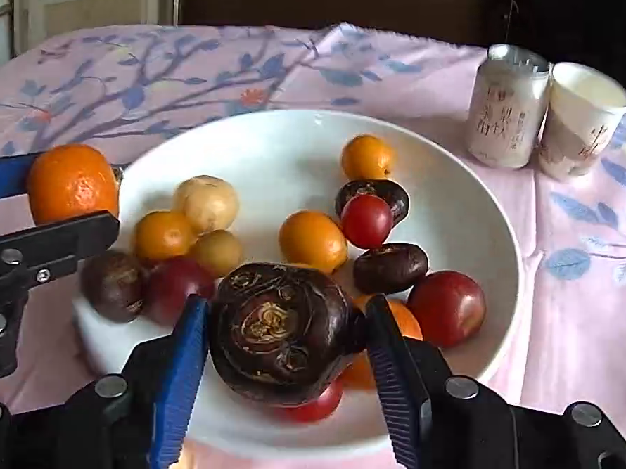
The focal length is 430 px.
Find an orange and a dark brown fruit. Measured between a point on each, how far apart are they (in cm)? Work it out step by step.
Orange: at (72, 181), depth: about 15.0 cm
Dark brown fruit: at (392, 267), depth: about 22.2 cm
Gap across the image: about 14.3 cm
Depth gap = 22.2 - 15.0 = 7.2 cm
Total distance = sqrt(gap across the image^2 + depth gap^2) = sqrt(14.3^2 + 7.2^2) = 16.0 cm
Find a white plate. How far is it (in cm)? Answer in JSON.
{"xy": [279, 159], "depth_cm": 32.8}
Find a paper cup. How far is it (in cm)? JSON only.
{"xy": [588, 102], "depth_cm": 26.2}
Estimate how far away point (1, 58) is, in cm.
124.5
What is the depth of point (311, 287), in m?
0.118
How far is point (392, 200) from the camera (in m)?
0.268
